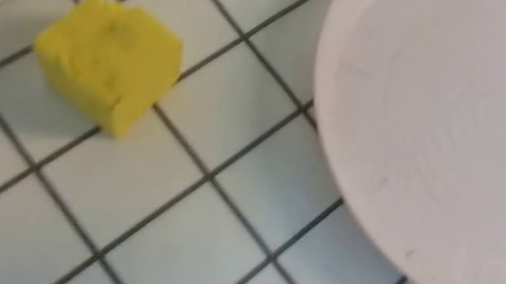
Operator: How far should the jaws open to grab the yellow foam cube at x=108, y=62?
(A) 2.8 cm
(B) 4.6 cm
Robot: (B) 4.6 cm
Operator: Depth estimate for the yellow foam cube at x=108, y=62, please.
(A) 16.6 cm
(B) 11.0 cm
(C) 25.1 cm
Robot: (C) 25.1 cm
